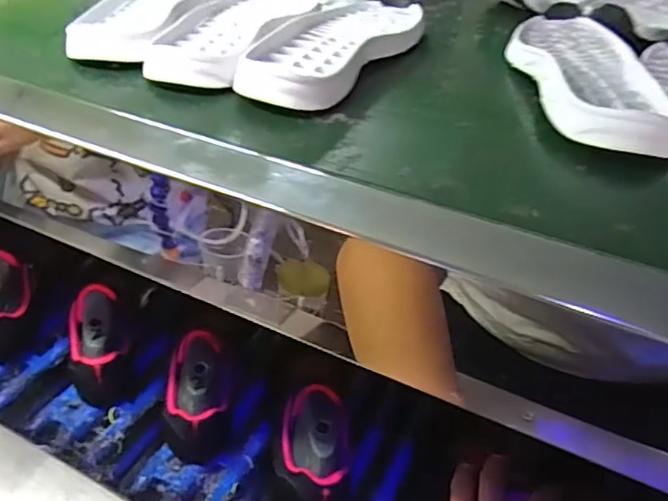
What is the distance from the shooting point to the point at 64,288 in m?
0.787

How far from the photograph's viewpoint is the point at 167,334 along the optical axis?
70.1 centimetres

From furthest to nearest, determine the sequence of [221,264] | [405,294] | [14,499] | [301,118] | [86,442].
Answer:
[221,264]
[86,442]
[14,499]
[405,294]
[301,118]

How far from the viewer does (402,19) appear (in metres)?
0.530

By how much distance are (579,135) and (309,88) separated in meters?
0.169

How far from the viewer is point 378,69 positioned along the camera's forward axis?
44.9 centimetres

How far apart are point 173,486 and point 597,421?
592 millimetres

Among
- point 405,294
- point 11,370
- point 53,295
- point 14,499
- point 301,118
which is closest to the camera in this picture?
point 301,118

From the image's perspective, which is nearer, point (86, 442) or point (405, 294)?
point (405, 294)

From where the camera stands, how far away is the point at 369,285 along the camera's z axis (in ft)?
1.546

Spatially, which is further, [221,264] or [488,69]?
[221,264]

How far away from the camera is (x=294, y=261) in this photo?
88.1 centimetres

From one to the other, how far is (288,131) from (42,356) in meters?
0.503

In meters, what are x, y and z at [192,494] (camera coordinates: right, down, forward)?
(-0.141, 0.243, 0.566)

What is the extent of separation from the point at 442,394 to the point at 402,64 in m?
0.257

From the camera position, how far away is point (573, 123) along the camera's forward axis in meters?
0.360

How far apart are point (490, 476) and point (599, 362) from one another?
0.347 meters

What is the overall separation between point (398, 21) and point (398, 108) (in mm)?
166

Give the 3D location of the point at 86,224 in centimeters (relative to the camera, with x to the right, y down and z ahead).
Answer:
(-45.9, -4.8, 106.1)

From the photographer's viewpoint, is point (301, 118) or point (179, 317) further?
point (179, 317)

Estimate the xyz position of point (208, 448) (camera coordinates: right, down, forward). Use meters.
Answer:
(-0.132, 0.209, 0.601)

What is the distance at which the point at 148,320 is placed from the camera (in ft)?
2.279

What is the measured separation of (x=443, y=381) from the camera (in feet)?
1.452
